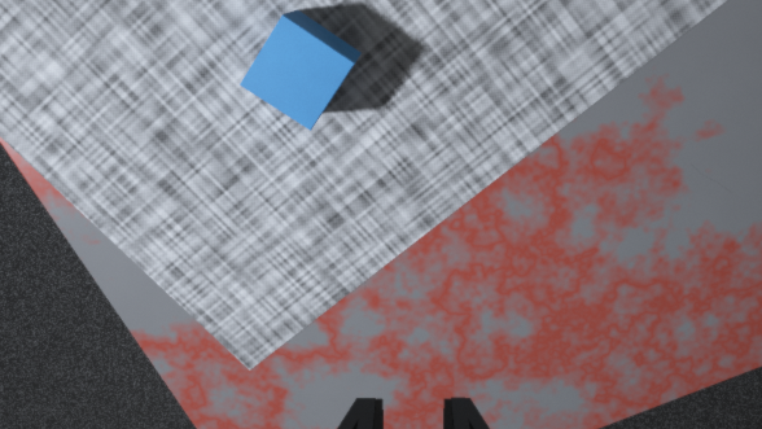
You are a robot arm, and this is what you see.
How far must the end effector move forward until its tips are level with the block, in centimetres? Round it. Say it as you would aloud.
=> Eighteen centimetres
Does the block lie on the left-hand or right-hand side of the gripper?
=> Left
Pixel (557, 255) - right of the hand or not? Write 1 for yes and 0 for no.
=> 1
would 40 centimetres of forward travel leave the gripper short of pixel (557, 255)
Write 1 for yes and 0 for no.
=> 0
Determine, in the wrist camera frame, whether the TCP must shift up or down to point straight at the block.
=> Up
